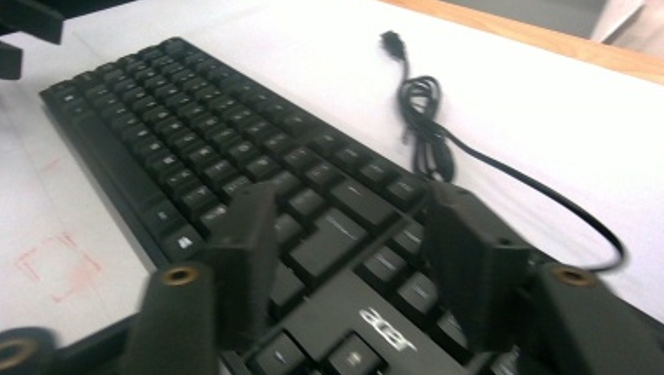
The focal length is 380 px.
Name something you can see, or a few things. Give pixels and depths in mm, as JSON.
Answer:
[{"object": "keyboard", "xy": [211, 131], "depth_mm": 235}]

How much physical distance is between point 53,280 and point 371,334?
160 millimetres

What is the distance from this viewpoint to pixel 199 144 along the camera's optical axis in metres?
0.226

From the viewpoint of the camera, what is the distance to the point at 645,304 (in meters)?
0.169

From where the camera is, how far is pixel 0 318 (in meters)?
0.168

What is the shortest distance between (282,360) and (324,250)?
4.9 cm

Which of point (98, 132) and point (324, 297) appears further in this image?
point (98, 132)

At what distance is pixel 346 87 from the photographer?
0.308m

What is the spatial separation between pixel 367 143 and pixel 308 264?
0.387ft

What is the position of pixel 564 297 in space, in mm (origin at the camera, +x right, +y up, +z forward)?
(38, -18, 63)

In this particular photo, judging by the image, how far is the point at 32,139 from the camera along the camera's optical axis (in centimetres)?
26.8

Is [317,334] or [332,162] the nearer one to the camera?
[317,334]

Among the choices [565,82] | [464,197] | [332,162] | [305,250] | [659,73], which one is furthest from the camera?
[659,73]

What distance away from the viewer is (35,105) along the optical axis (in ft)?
0.994

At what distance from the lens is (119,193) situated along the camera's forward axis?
0.205 m

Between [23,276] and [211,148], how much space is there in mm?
116

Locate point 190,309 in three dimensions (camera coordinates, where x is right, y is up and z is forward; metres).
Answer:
(-0.023, -0.020, 0.061)

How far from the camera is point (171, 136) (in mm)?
233
